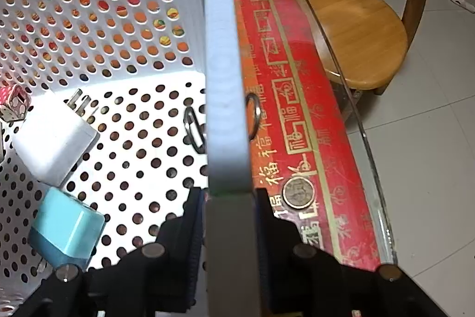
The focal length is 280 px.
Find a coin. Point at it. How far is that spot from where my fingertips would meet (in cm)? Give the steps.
Where the fingertips would meet: pixel (229, 199), depth ≈ 12.9 cm
Coin: pixel (299, 192), depth ≈ 18.5 cm
Forward = object depth - fingertip depth = 18.5 - 12.9 = 5.6 cm
Right of the fingertips ≈ 4.9 cm
Down from the fingertips ≈ 1.2 cm
Total distance = √(forward² + right² + down²) = √(5.6² + 4.9² + 1.2²) = 7.5 cm
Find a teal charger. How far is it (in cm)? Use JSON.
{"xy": [69, 231], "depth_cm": 17.1}
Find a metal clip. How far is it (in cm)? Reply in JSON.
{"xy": [195, 127], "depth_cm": 22.0}
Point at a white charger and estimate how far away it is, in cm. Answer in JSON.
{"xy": [55, 138], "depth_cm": 20.2}
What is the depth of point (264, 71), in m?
0.237
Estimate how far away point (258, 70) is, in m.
0.239
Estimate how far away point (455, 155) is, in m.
0.884
